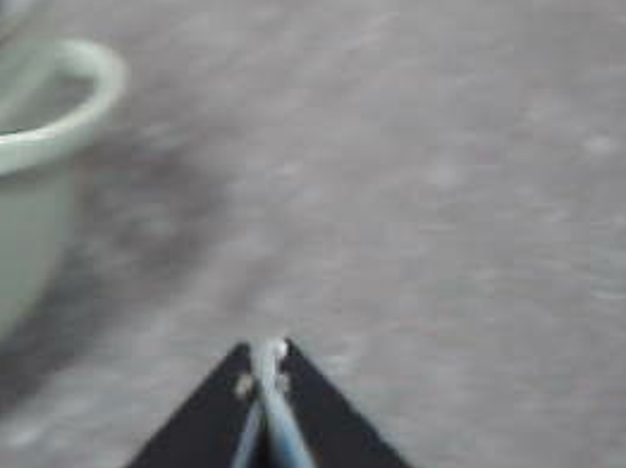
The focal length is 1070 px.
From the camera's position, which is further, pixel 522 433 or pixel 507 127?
pixel 507 127

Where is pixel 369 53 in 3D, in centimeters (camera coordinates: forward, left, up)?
(61.2, -3.2, 10.3)

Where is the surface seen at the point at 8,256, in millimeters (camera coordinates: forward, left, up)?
(367, 104, -8)

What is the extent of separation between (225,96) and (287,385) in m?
0.464

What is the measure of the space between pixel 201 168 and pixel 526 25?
0.243 metres

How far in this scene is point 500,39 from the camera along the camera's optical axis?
0.631 meters

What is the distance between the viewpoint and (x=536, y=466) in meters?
0.388

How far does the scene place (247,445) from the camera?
10.7 centimetres

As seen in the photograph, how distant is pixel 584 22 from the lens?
65.0 centimetres

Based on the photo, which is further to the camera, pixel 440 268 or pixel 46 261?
pixel 440 268

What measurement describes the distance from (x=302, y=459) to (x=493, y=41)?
55.8cm

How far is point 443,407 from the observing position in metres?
0.407

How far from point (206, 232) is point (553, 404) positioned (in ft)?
0.545

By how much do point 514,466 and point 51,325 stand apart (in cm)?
18.5

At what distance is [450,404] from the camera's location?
16.07 inches

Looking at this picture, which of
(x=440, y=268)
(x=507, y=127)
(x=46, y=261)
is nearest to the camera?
(x=46, y=261)

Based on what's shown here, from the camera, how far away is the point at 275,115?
0.558 metres

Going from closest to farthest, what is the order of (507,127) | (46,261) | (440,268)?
(46,261) → (440,268) → (507,127)

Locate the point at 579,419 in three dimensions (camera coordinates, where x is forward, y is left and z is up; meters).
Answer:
(0.406, -0.097, -0.067)

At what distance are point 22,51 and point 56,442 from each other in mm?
139

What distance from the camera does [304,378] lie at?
0.120 meters

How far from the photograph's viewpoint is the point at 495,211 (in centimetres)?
50.3
